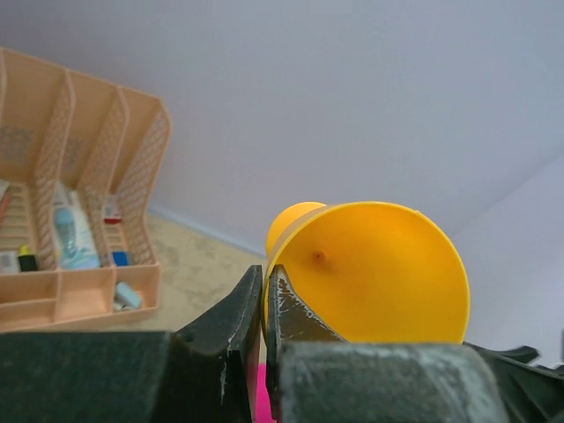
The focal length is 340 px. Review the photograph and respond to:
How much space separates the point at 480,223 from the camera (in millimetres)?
988

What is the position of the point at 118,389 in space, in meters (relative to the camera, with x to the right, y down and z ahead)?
(-0.015, 0.016, 0.031)

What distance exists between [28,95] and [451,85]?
0.779 m

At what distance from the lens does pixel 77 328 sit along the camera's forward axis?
0.540 meters

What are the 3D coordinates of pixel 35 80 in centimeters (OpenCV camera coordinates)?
(-38.2, -20.4, 51.6)

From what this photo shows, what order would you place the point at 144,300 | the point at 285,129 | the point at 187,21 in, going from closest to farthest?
the point at 187,21 → the point at 144,300 → the point at 285,129

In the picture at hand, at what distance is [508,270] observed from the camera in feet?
2.883

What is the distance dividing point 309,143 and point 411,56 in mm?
268

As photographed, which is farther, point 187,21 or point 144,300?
point 144,300

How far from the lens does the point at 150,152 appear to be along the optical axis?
66.4cm

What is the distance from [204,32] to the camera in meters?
0.605

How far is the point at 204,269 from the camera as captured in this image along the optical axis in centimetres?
81.4

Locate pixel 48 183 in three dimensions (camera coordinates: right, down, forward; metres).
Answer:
(-0.401, -0.052, 0.570)

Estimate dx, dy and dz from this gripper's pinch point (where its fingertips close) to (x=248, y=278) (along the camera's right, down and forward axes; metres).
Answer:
(-0.005, -0.002, -0.027)

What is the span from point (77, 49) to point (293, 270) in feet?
2.071

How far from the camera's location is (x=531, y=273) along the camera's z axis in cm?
83.1

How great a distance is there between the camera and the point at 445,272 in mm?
144

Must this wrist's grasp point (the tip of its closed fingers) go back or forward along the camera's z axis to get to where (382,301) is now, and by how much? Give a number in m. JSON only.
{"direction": "forward", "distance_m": 0.028}

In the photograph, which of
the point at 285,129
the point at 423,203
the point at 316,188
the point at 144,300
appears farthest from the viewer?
the point at 423,203

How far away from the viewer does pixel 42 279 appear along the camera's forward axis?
1.617 feet

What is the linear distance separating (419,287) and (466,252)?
95.4 centimetres

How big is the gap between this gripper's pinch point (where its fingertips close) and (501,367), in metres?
0.311

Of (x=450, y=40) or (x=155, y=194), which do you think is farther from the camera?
(x=155, y=194)

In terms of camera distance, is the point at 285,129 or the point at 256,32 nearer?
the point at 256,32

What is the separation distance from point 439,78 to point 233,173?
49.1cm

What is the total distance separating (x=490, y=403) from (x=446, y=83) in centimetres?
80.5

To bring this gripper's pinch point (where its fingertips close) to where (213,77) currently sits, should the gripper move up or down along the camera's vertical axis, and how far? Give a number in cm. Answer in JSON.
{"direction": "up", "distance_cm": 28.9}
